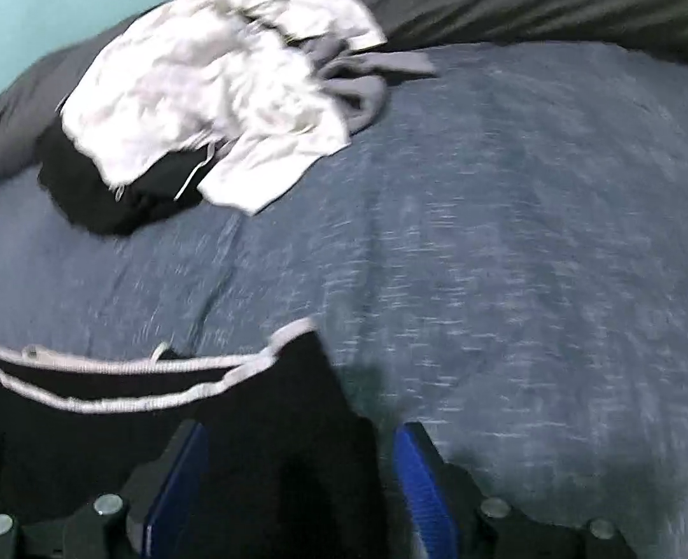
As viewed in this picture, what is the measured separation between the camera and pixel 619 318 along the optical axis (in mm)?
165

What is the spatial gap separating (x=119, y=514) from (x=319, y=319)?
0.16 metres

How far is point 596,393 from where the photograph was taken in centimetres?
14.6

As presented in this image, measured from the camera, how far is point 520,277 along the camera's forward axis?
0.653ft

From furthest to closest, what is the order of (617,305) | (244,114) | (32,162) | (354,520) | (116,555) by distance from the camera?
(32,162) → (244,114) → (617,305) → (354,520) → (116,555)

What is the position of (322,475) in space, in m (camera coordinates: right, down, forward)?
(-0.007, 0.077, 0.142)

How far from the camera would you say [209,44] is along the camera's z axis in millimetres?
359

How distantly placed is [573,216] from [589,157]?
76mm

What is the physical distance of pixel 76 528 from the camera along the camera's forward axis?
53mm

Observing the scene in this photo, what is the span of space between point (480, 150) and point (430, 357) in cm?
18.3

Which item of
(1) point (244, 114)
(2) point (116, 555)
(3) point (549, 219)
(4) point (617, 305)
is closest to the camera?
(2) point (116, 555)

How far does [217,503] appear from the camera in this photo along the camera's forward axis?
138mm

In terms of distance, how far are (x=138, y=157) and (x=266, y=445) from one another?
353mm

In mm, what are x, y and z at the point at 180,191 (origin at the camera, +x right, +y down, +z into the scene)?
(-151, -87, 341)

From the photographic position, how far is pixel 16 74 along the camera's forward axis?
79.0 cm

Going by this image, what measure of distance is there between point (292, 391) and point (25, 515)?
0.20 m

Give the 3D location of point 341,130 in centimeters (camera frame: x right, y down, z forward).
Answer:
(0.0, -13.7, 34.4)

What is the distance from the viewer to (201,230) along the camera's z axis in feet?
1.03

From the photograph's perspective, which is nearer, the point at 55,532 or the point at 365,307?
the point at 55,532

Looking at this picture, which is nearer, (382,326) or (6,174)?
(382,326)

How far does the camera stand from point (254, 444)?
15.5cm

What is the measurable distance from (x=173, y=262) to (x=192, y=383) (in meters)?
0.14

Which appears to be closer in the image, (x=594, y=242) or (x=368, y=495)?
(x=368, y=495)
